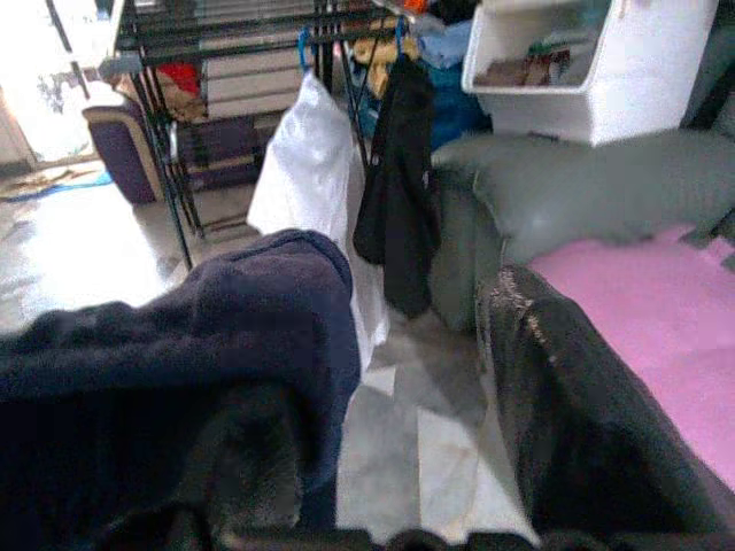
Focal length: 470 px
Camera-to-pixel (x=453, y=198) range (mm)? Digits only. -> 1039
Camera-to-pixel (x=554, y=60) range (mm)? Digits only. -> 1018
Camera-to-pixel (x=283, y=395) range (mm)? Digits only. -> 70
Camera-to-pixel (x=629, y=327) range (mm)? Digits only. -> 685
Camera-to-pixel (x=476, y=169) range (mm)? Digits only. -> 972
Camera-to-pixel (x=565, y=20) range (mm)? Digits only. -> 1120
Please tell me the depth of pixel (x=448, y=424) as seen from the camera. [mm] Digits only. -> 1063
Please give distance of pixel (x=565, y=20) from pixel (x=629, y=327). [mm] Digits only. -> 820
